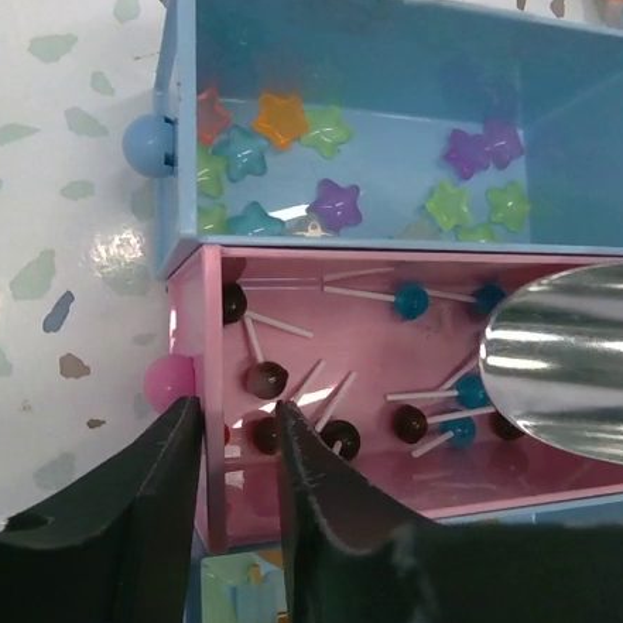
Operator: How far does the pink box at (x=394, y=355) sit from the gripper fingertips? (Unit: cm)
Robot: 9.7 centimetres.
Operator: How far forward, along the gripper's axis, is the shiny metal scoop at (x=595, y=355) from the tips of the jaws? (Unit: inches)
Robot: 0.7 inches.
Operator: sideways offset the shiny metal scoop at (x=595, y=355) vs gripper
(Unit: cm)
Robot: 10.6 centimetres to the right.
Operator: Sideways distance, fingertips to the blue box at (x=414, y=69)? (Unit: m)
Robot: 0.062 metres to the right.
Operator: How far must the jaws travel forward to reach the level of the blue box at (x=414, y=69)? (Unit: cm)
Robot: 11.7 centimetres.
